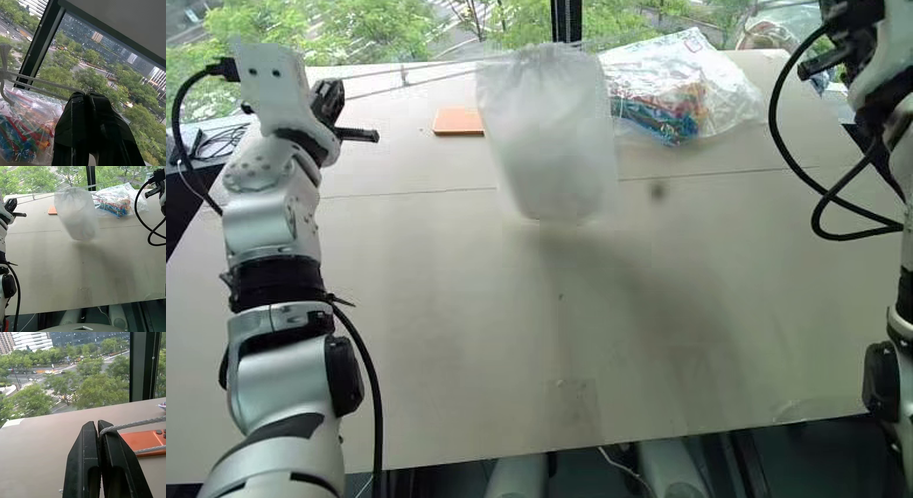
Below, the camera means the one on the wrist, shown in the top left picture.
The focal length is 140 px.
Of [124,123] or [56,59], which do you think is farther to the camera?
[56,59]

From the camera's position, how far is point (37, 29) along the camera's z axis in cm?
62.2

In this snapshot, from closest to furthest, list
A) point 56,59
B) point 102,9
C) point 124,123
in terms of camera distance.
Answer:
1. point 124,123
2. point 102,9
3. point 56,59

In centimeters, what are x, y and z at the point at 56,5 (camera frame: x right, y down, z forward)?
(-11.5, -33.7, 57.9)

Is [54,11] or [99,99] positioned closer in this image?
[99,99]

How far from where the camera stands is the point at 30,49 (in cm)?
66.4

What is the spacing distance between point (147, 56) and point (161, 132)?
1.774 feet

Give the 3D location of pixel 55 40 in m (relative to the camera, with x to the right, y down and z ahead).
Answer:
(-0.144, -0.221, 0.695)

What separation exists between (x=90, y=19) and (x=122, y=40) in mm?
157

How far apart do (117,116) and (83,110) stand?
0.02 metres

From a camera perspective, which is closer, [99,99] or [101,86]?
[99,99]

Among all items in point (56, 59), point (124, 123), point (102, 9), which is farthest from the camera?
point (56, 59)

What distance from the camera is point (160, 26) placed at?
548 mm

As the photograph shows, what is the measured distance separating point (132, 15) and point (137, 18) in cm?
2.2

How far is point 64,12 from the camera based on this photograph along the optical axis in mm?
602

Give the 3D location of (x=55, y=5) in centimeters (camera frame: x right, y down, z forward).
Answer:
(-11.9, -33.7, 57.9)

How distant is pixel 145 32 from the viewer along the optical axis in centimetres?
55.7

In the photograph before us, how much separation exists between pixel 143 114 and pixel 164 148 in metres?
0.29

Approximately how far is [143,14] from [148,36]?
8.7cm

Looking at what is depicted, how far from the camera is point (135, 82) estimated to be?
0.77 m

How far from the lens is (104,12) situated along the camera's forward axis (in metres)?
0.53

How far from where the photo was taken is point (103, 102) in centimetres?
7.5

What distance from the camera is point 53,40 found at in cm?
69.4
